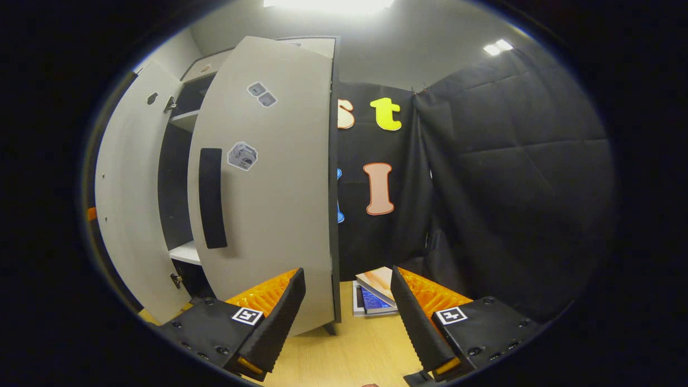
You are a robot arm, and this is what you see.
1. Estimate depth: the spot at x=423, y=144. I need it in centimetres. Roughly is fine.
98 cm
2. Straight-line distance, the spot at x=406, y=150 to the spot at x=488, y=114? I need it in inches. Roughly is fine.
22 in
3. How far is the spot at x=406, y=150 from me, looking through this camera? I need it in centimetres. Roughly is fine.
100 cm
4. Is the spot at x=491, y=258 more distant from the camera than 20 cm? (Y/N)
Y
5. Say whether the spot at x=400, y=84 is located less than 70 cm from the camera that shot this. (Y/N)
N
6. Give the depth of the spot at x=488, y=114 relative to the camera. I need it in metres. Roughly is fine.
0.48 m
